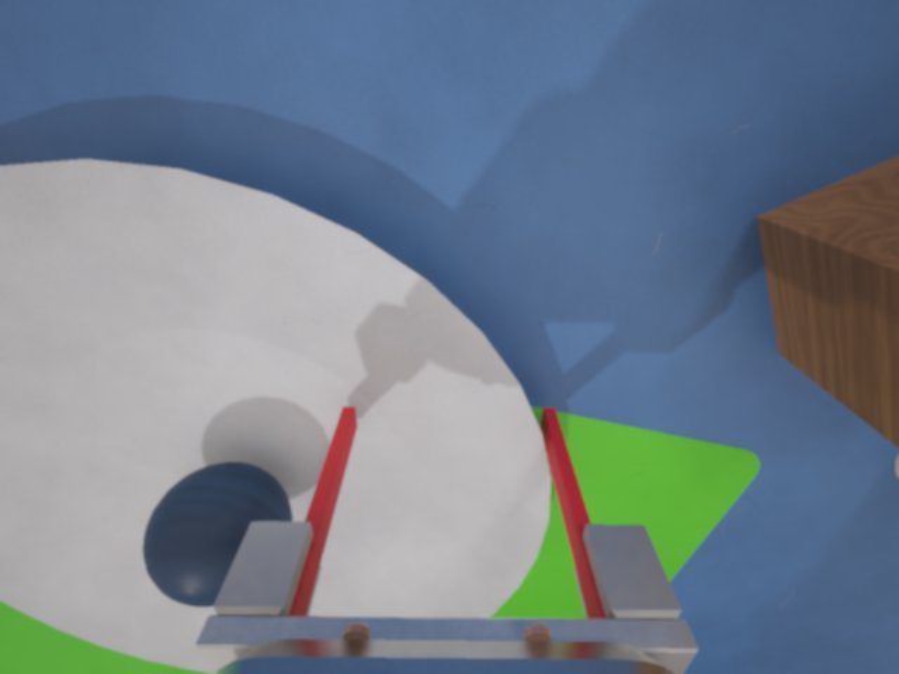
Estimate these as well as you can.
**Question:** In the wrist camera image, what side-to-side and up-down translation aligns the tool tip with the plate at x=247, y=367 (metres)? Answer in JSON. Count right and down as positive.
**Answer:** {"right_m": -0.068, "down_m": -0.019}

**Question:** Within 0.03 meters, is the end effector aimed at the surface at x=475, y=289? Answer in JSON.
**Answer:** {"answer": false}

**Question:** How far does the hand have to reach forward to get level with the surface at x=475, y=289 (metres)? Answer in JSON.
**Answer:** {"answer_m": 0.008}

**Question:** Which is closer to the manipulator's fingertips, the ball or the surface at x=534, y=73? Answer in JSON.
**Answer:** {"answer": "ball"}

